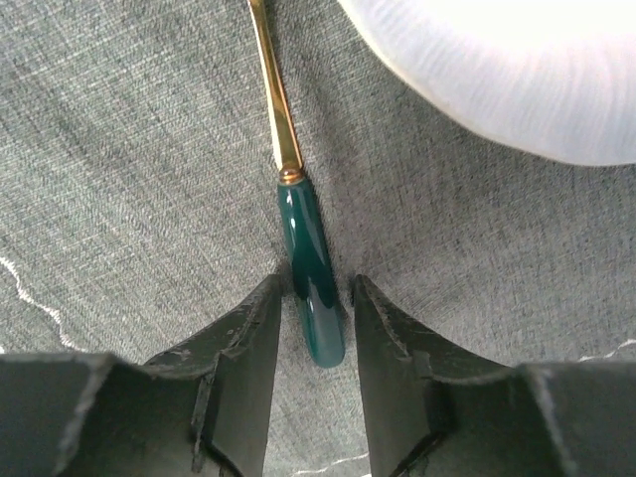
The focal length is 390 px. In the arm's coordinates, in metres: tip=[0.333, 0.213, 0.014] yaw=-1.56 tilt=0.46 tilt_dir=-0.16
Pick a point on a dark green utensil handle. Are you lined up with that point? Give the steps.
Dark green utensil handle: pixel (316, 293)
Going straight down, the gripper lands at: (316, 282)
Offset right in the image: about 0.000 m
Offset up in the image: about -0.004 m
Image right, in the arm's axes = (cos(yaw), sin(yaw)) = (cos(-1.56), sin(-1.56)) = (0.011, -1.000)
Image up, in the arm's axes = (-sin(yaw), cos(yaw)) = (1.000, 0.011)
Move = offset right * image right + offset up * image up = 0.000 * (0.011, -1.000) + (-0.004) * (1.000, 0.011) = (-0.004, 0.000) m
New position = tip + move = (0.333, 0.213) + (-0.004, 0.000) = (0.329, 0.213) m
Length of the move = sqrt((-0.004)^2 + 0.000^2) = 0.004 m
Lined up (within 0.02 m)? 0.004 < 0.02, so yes
